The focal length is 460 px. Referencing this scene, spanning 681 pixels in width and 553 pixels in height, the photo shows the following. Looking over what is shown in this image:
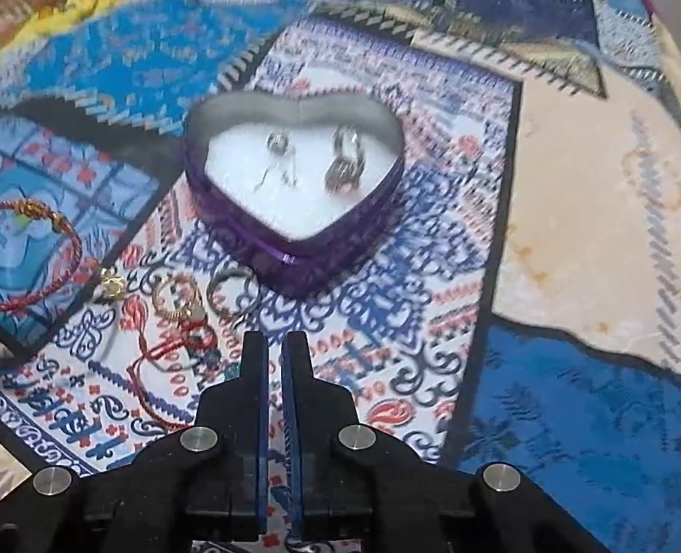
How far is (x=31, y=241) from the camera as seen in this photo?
199mm

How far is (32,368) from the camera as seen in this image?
0.160 m

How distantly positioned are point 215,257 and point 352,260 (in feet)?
0.192

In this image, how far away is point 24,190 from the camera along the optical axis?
207 mm

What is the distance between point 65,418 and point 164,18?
12.87 inches

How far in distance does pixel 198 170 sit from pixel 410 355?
0.110 metres

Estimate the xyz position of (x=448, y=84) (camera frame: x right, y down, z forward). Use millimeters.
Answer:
(74, -123, 282)

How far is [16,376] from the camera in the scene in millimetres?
154

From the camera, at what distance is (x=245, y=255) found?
183 millimetres

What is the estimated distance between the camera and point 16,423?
13.8cm

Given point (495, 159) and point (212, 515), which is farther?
point (495, 159)

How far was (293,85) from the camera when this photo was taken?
0.267m

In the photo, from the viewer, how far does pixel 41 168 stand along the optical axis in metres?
0.214

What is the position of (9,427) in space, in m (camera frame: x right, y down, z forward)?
(-0.121, 0.061, 0.136)

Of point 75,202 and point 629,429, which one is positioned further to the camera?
point 75,202

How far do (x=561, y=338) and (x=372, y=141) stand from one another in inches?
4.80

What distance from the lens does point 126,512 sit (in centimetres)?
6.0

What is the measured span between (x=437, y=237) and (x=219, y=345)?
107 millimetres

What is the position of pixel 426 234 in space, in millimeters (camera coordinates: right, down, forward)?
(40, -19, 211)

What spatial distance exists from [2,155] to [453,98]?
28.2 centimetres

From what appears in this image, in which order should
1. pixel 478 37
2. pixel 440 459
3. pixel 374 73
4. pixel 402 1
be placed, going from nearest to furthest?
pixel 440 459
pixel 374 73
pixel 478 37
pixel 402 1

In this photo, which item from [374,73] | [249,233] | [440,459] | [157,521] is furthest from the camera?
[374,73]

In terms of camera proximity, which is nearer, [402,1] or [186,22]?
[186,22]
